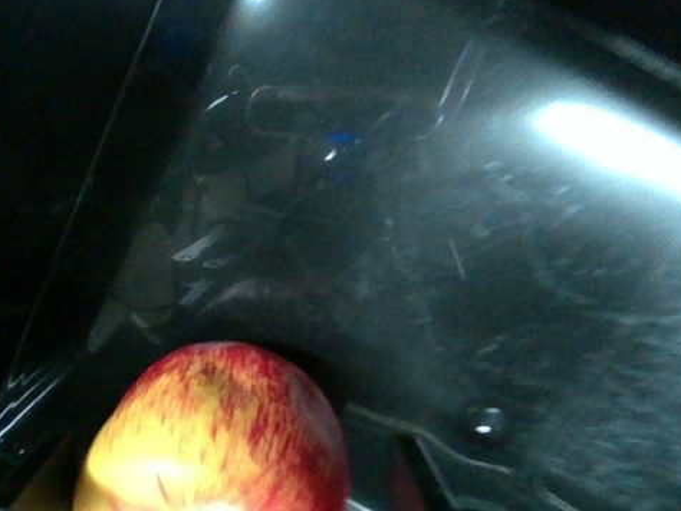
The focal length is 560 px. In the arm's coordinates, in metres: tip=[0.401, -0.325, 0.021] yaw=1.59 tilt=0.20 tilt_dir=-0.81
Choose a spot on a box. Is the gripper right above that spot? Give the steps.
Box: pixel (607, 145)
Going straight down, the gripper lands at: (232, 474)
Error right in the picture ≈ 0.104 m
Error up in the picture ≈ 0.093 m
Picture right, in the arm's axes = (cos(yaw), sin(yaw)) = (cos(1.59), sin(1.59)) = (-0.019, 1.000)
Picture up, in the arm's axes = (-sin(yaw), cos(yaw)) = (-1.000, -0.019)
Move = error right · picture right + error up · picture up = 0.104 · (-0.019, 1.000) + 0.093 · (-1.000, -0.019) = (-0.095, 0.102) m
Target = tip + move = (0.401, -0.325) + (-0.095, 0.102) = (0.306, -0.223) m
Length of the move = √((-0.095)² + 0.102²) = 0.139 m
Lined up (within 0.02 m)? 0.139 ≥ 0.02, so no
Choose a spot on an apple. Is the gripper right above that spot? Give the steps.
Apple: pixel (213, 481)
Going straight down, the gripper lands at: (232, 474)
Error right in the picture ≈ 0.006 m, after correcting for the viewing angle (in raw pixels, the point is left of the landing spot)
Error up in the picture ≈ 0.028 m
Picture right, in the arm's axes = (cos(yaw), sin(yaw)) = (cos(1.59), sin(1.59)) = (-0.019, 1.000)
Picture up, in the arm's axes = (-sin(yaw), cos(yaw)) = (-1.000, -0.019)
Move = error right · picture right + error up · picture up = 0.006 · (-0.019, 1.000) + 0.028 · (-1.000, -0.019) = (-0.028, 0.005) m
Target = tip + move = (0.401, -0.325) + (-0.028, 0.005) = (0.373, -0.320) m
Length of the move = √((-0.028)² + 0.005²) = 0.028 m
Lined up (within 0.02 m)? 0.028 ≥ 0.02, so no
